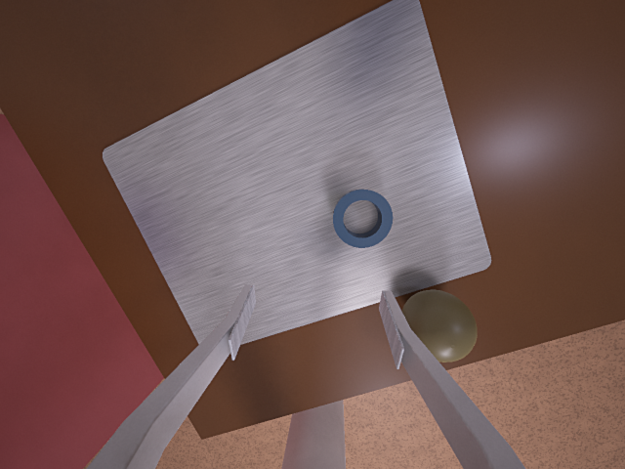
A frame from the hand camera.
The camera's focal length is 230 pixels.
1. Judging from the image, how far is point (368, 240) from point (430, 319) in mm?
About 75 millimeters.
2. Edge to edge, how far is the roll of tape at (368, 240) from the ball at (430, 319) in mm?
About 55 millimeters.
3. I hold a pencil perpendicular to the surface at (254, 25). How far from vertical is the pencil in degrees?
About 0°.
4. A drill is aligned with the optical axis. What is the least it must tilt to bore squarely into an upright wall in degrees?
About 77°.
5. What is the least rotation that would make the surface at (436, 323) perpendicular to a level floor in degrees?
About 52°.
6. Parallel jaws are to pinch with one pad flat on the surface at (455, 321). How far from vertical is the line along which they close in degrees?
About 37°.
